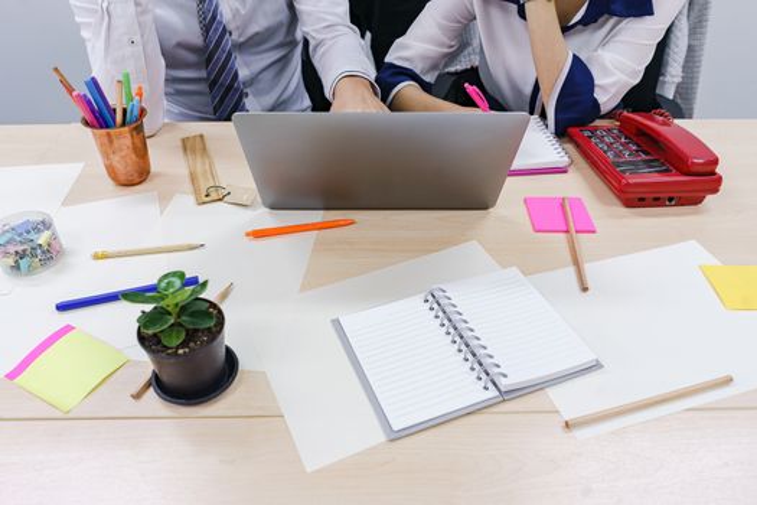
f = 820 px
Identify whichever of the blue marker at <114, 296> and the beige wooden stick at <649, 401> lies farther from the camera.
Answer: The blue marker
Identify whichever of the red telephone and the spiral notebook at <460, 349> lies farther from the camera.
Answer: The red telephone
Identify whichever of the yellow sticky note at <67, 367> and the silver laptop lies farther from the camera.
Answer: The silver laptop
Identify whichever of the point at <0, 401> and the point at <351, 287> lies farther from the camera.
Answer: The point at <351, 287>
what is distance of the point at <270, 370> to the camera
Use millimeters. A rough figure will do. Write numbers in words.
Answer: Eight hundred four millimetres
